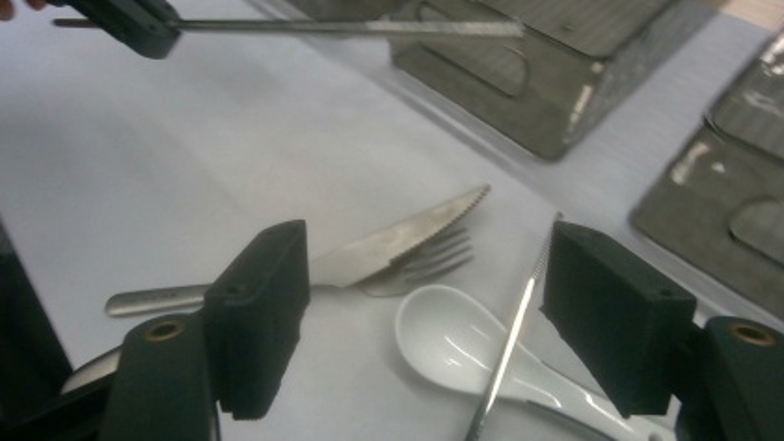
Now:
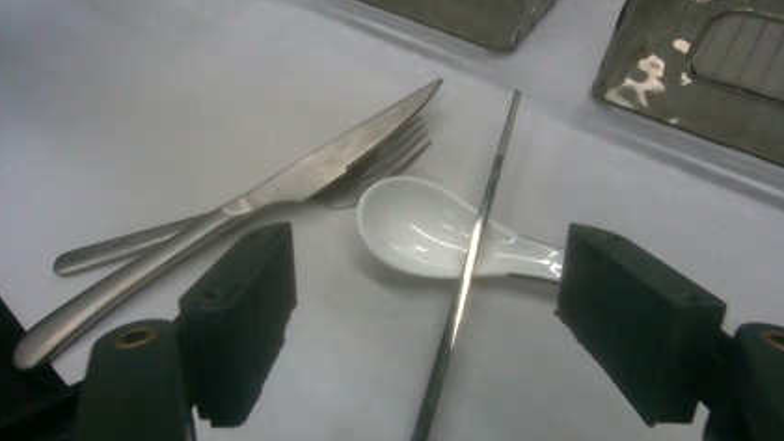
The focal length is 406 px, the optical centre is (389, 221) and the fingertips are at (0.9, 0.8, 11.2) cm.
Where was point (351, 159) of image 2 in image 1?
[394, 253]
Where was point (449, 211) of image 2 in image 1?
[482, 329]
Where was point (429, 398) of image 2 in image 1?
out of view
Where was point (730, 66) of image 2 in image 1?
[767, 240]
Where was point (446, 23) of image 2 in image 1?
[498, 121]
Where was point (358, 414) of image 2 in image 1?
out of view
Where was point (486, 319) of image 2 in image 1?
[502, 439]
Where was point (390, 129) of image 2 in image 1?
[434, 229]
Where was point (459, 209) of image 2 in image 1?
[490, 327]
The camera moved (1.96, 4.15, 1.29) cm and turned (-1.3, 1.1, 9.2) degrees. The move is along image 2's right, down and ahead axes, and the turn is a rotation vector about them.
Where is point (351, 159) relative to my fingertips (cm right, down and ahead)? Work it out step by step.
Match in image 1: (394, 253)
Lens distortion: small
Without the rotation = (394, 253) rotated by (1.3, -1.1, -9.2) degrees = (391, 243)
Parallax in y = 243 - 159 = 84 px
Pixels from centre = 243 - 221 = 22 px
Depth = (focal length * move down - pixels from centre * move ahead) / parallax = (406 * 4.15 - 22 * 1.29) / 84 = (1684.9 - 28.38) / 84 = 1656.52 / 84 = 19.7 cm
Right of the camera = (x - centre x) * depth / focal length = (351 - 389) * 19.7 / 406 = -1.8 cm
Down from the camera = (y - centre y) * depth / focal length = (159 - 221) * 19.7 / 406 = -3.0 cm
Offset = (right, down, depth) - fingertips = (-1.8, -3.0, 19.7) - (0.9, 0.8, 11.2) = (-2.7, -3.8, 8.5) cm
Would closing now pinch that exact spot? no
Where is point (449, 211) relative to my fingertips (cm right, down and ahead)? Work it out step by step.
Match in image 1: (482, 329)
Lens distortion: small
Without the rotation = (482, 329) rotated by (1.3, -1.1, -9.2) degrees = (489, 303)
Parallax in y = 303 - 211 = 92 px
Pixels from centre = 303 - 221 = 82 px
Depth = (focal length * move down - pixels from centre * move ahead) / parallax = (406 * 4.15 - 82 * 1.29) / 92 = (1684.9 - 105.78) / 92 = 1579.12 / 92 = 17.2 cm
Right of the camera = (x - centre x) * depth / focal length = (449 - 389) * 17.2 / 406 = 2.5 cm
Down from the camera = (y - centre y) * depth / focal length = (211 - 221) * 17.2 / 406 = -0.4 cm
Offset = (right, down, depth) - fingertips = (2.5, -0.4, 17.2) - (0.9, 0.8, 11.2) = (1.6, -1.2, 6.0) cm
Would closing now pinch that exact spot? no
